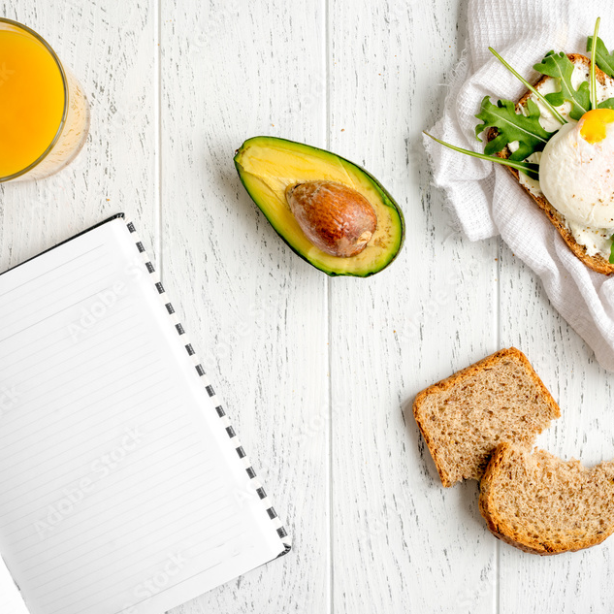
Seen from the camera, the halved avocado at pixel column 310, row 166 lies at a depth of 40 cm.
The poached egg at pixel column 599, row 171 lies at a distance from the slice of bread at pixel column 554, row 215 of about 4 cm.
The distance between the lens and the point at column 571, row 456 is 43 cm.
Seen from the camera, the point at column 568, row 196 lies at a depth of 40 cm.
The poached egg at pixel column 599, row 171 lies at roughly 39 cm from the camera.
